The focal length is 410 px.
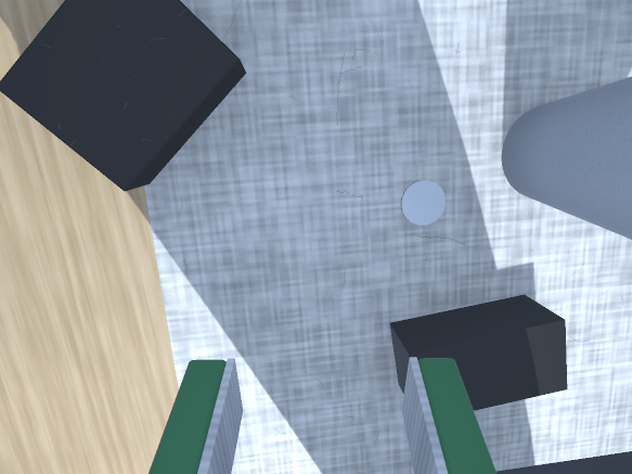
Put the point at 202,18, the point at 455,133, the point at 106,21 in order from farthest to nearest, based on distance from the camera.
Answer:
the point at 455,133 > the point at 202,18 > the point at 106,21

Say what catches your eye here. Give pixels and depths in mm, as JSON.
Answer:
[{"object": "cup", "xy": [603, 156], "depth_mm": 132}, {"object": "coin", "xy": [423, 202], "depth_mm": 209}, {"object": "block", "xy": [490, 348], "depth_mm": 194}, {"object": "box", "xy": [123, 76], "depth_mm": 155}]

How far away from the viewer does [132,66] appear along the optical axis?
0.154m

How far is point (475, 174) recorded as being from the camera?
21.0 centimetres

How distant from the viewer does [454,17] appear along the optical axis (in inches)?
7.55

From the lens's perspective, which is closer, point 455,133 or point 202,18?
point 202,18

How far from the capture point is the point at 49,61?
0.498 feet

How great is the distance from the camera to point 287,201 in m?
0.205

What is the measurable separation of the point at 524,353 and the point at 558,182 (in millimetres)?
86

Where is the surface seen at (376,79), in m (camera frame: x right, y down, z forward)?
(0.029, -0.075, 0.195)

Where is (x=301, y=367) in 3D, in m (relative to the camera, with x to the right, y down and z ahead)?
(-0.008, 0.072, 0.226)

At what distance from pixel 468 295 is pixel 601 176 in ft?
0.347

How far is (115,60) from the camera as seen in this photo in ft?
0.503

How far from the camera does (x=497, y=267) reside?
22.2 centimetres

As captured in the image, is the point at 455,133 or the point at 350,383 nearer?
the point at 455,133

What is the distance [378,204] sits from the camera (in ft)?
0.685

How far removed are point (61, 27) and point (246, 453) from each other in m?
0.224

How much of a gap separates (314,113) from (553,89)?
12.2 cm
